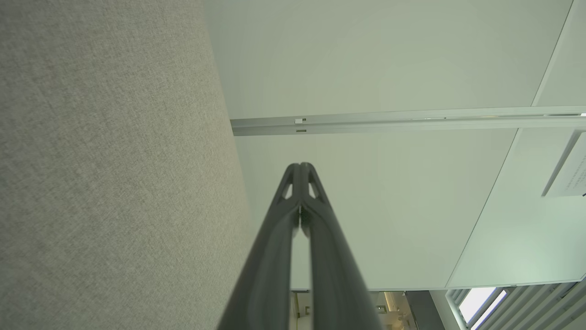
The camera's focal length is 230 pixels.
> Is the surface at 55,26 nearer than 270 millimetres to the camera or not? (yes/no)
Yes.
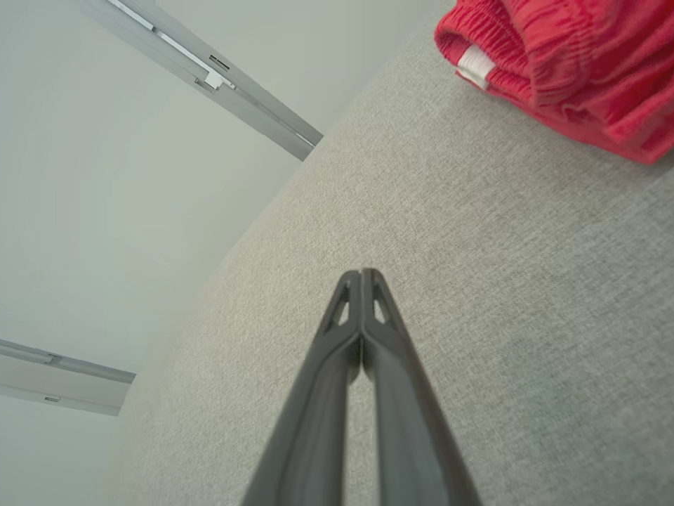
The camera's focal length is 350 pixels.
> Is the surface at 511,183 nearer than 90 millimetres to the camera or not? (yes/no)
No.
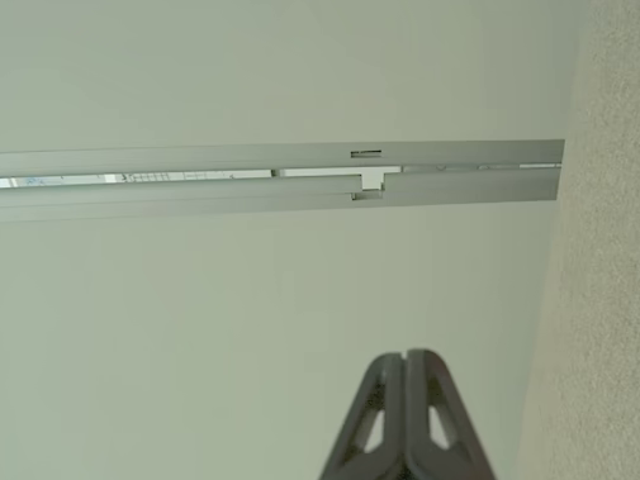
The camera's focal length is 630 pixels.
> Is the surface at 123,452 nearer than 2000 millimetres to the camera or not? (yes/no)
Yes.
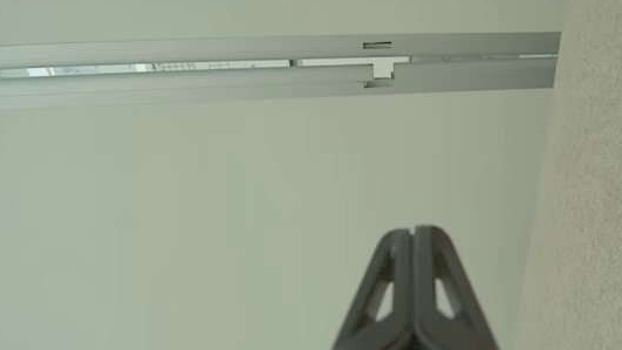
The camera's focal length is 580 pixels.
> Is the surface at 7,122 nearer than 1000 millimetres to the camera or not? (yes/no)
Yes.
